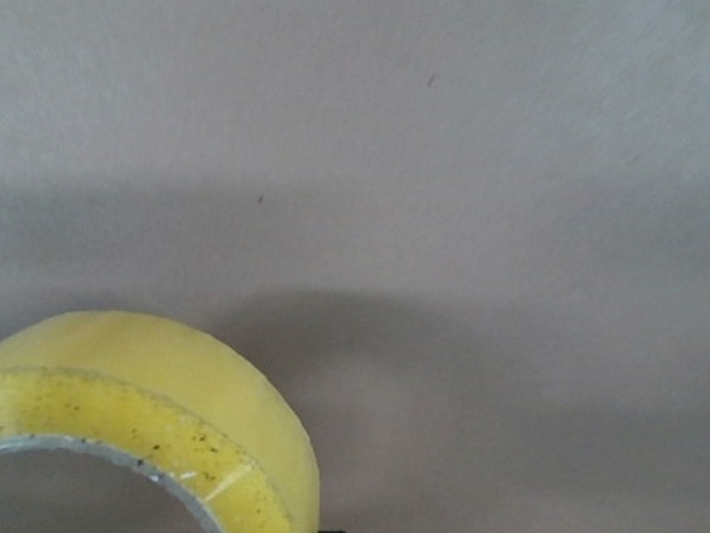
how far is the surface at (512, 422) from the surface at (257, 421) in real life
Answer: 5.6 inches
Along the viewing direction, how far away is the surface at (488, 334)?
Answer: 9.7 inches
Quick one: the surface at (500, 511) or the surface at (181, 483), which is farther out from the camera?
Answer: the surface at (500, 511)
I'm checking: the surface at (512, 422) further than 20 inches from the camera?
Answer: nope
Which has the lower depth value, the surface at (549, 105) or the surface at (257, 421)?
Answer: the surface at (257, 421)
What's the z-distance of the surface at (370, 316) from the camera?
Answer: 9.8 inches
